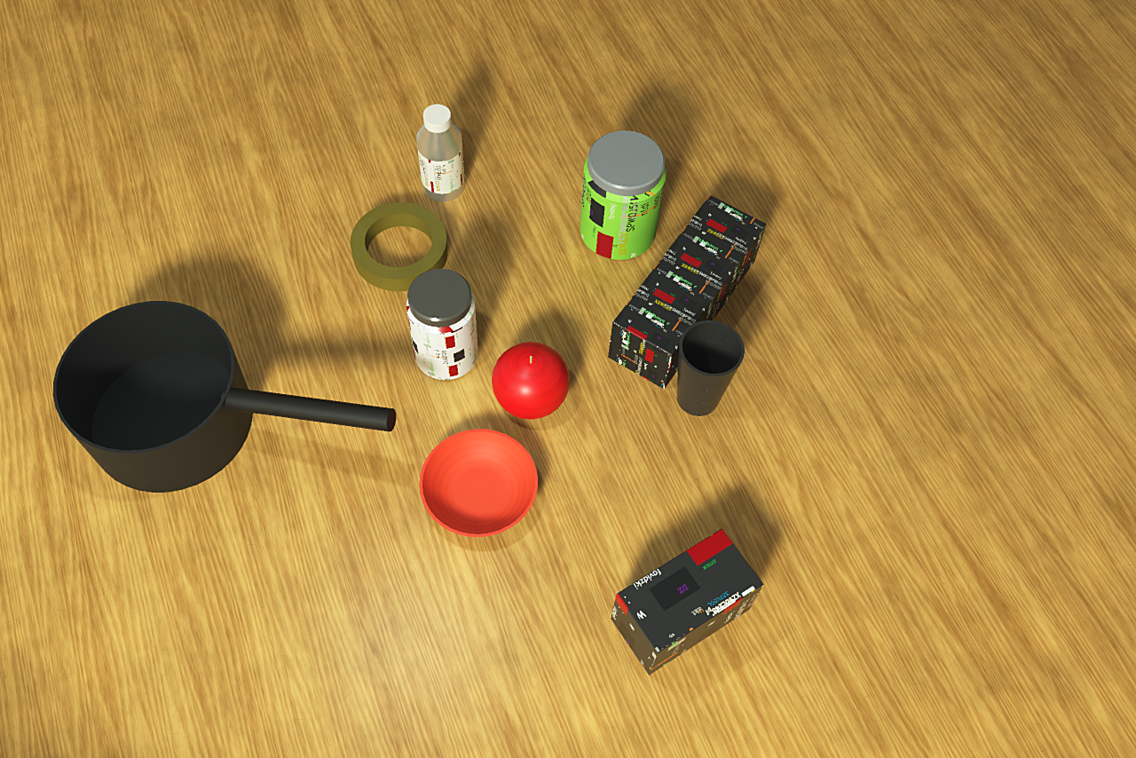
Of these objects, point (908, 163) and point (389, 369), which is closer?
point (389, 369)

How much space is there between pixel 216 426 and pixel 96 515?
160mm

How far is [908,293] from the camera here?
1.244 m

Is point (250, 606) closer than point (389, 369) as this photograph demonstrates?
Yes

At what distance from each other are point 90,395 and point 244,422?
163mm

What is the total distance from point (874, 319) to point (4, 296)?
3.173 feet

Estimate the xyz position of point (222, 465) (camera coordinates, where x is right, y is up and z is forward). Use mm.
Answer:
(-350, -87, 1099)

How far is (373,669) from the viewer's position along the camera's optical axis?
39.72 inches

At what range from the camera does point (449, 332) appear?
42.51 inches

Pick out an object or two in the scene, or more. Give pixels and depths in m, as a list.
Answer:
- box (685, 601): 0.975 m

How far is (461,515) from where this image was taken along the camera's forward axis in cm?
108.4

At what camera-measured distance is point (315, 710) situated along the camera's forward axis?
989mm

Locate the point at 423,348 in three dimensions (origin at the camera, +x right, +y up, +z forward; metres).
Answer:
(-0.148, 0.031, 1.112)

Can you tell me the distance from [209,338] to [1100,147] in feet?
3.598

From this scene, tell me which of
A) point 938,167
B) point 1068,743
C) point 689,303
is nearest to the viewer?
point 1068,743

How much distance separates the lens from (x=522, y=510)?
1070mm

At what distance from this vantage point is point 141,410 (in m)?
1.130

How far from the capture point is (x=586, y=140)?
134.1 centimetres
